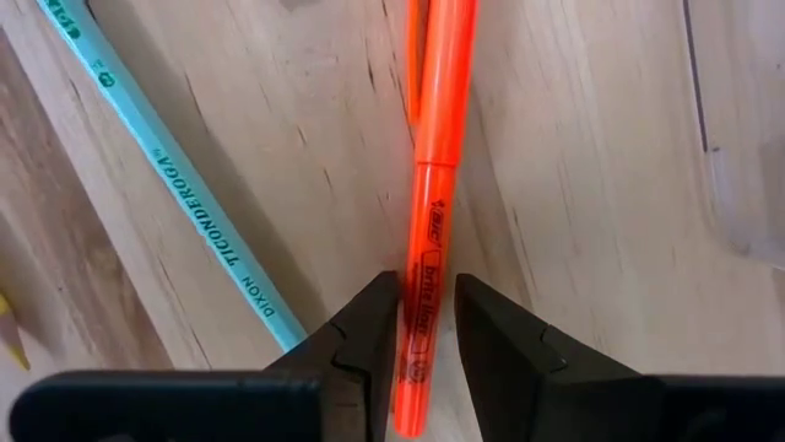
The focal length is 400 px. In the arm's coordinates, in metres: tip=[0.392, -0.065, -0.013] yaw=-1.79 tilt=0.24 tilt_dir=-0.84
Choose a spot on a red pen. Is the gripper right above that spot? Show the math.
Red pen: pixel (432, 197)
Where the gripper would land: (432, 293)
Offset right in the image ≈ -0.003 m
Offset up in the image ≈ 0.027 m
Image right, in the arm's axes = (cos(yaw), sin(yaw)) = (cos(-1.79), sin(-1.79)) = (-0.217, -0.976)
Image up, in the arm's axes = (-sin(yaw), cos(yaw)) = (0.976, -0.217)
Move = offset right · image right + offset up · image up = -0.003 · (-0.217, -0.976) + 0.027 · (0.976, -0.217) = (0.027, -0.003) m
Goal = tip + move = (0.392, -0.065) + (0.027, -0.003) = (0.419, -0.068) m
Length of the move = √(0.027² + (-0.003)²) = 0.027 m
Lined up (within 0.02 m)? 0.027 ≥ 0.02, so no
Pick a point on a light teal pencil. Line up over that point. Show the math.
Light teal pencil: pixel (172, 172)
Where the gripper would land: (432, 293)
Offset right in the image ≈ -0.062 m
Offset up in the image ≈ 0.033 m
Image right, in the arm's axes = (cos(yaw), sin(yaw)) = (cos(-1.79), sin(-1.79)) = (-0.217, -0.976)
Image up, in the arm's axes = (-sin(yaw), cos(yaw)) = (0.976, -0.217)
Move = offset right · image right + offset up · image up = -0.062 · (-0.217, -0.976) + 0.033 · (0.976, -0.217) = (0.046, 0.053) m
Goal = tip + move = (0.392, -0.065) + (0.046, 0.053) = (0.438, -0.012) m
Length of the move = √(0.046² + 0.053²) = 0.070 m
Already lined up (within 0.02 m)? 0.070 ≥ 0.02, so no
